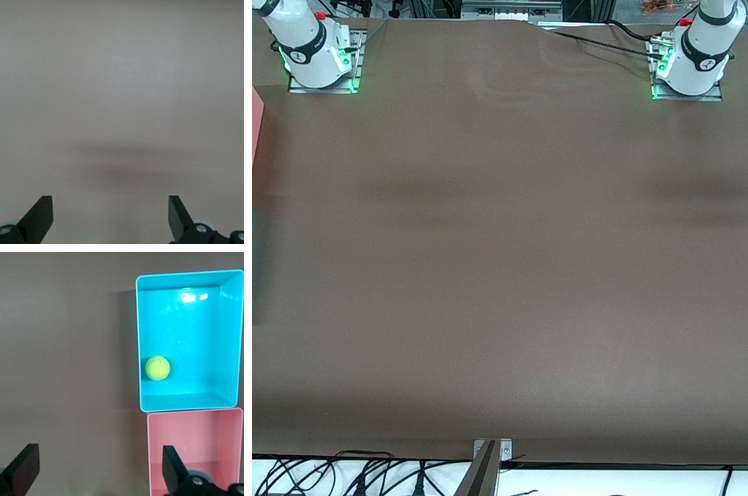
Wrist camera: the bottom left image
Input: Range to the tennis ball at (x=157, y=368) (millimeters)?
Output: It's about 547 mm away.
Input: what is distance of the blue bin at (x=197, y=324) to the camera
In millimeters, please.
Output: 584 mm or so.
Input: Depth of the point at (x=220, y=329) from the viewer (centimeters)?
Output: 56.9 cm, roughly.
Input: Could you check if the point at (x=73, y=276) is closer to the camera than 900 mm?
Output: yes
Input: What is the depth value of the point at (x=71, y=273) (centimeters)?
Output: About 55.7 cm from the camera.
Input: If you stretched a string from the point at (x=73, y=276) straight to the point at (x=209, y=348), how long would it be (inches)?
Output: Looks like 16.6 in.
